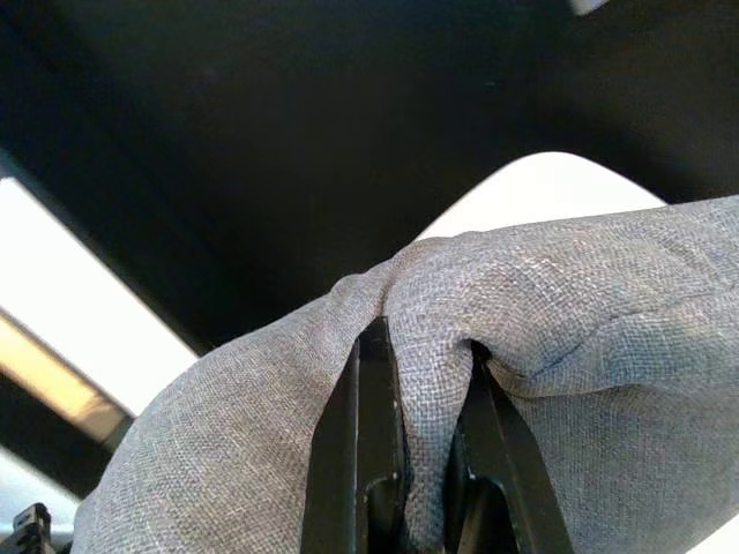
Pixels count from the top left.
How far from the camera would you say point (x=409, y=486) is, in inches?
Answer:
2.8 inches, roughly.
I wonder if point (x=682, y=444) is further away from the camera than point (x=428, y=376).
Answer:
Yes.
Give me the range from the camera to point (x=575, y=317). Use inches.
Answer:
Around 3.0 inches.
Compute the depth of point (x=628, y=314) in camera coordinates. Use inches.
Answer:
Roughly 3.1 inches.
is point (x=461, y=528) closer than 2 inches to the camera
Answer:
No.
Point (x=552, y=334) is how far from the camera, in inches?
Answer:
Its depth is about 3.0 inches.
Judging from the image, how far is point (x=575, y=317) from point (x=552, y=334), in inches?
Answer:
~0.2 inches
